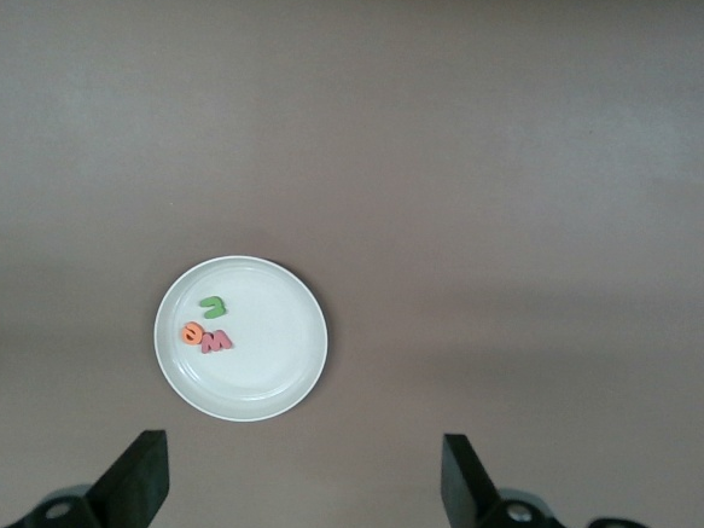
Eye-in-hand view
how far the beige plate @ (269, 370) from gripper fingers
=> 16.0 in
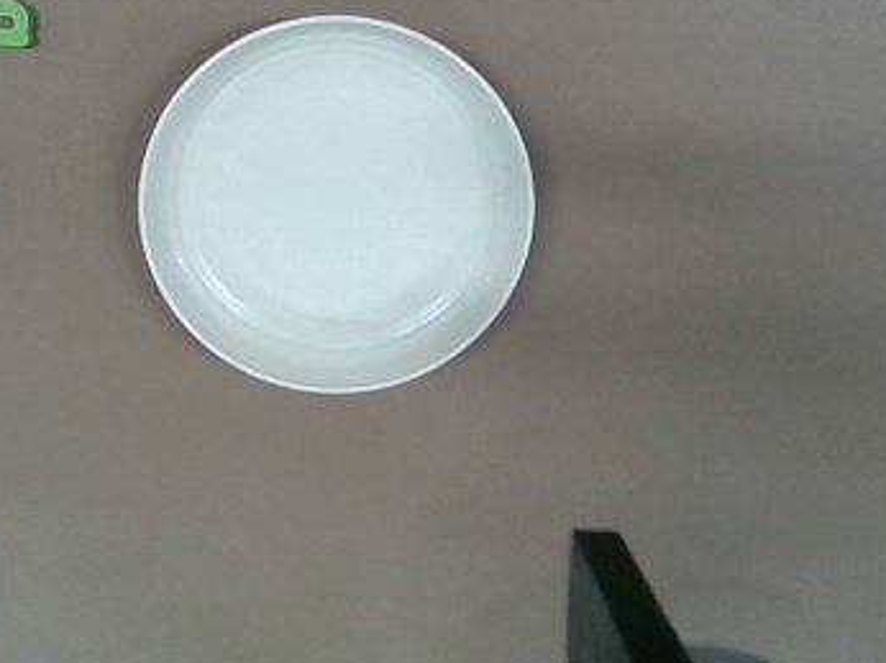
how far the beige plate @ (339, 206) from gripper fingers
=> 14.0 in
